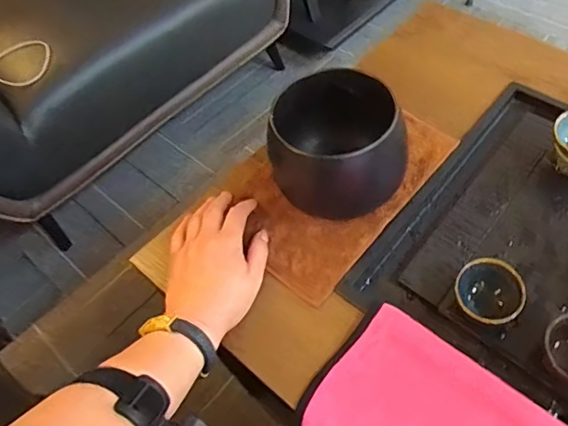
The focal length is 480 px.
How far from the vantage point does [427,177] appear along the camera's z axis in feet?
1.81

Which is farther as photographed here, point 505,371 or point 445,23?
point 445,23

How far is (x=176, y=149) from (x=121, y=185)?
18.8cm

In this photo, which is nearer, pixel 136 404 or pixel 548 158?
pixel 136 404

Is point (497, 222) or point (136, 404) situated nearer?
point (136, 404)

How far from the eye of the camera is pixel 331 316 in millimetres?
488

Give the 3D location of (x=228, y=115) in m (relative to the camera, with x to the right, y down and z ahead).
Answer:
(-0.157, -0.297, 1.495)

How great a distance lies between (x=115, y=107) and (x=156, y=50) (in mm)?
168

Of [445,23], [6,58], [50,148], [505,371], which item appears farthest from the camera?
[50,148]

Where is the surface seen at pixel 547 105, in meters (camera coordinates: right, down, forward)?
(0.350, -0.142, 0.583)

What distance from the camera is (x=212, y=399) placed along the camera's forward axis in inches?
38.89

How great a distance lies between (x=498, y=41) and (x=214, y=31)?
2.436 ft

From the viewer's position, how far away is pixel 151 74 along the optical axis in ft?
3.72

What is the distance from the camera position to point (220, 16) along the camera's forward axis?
3.934 ft

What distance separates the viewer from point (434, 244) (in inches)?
20.26

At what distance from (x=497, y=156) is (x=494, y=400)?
28.9 cm

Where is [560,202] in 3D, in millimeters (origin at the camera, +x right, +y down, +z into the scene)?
(316, -11, 506)

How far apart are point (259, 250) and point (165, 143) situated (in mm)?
944

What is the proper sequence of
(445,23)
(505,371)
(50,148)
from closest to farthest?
(505,371) → (445,23) → (50,148)

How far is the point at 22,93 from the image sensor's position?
3.288ft

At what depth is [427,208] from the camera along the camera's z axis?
55.0cm

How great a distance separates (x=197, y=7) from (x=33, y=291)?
720mm

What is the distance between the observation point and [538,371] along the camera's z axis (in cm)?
43.7
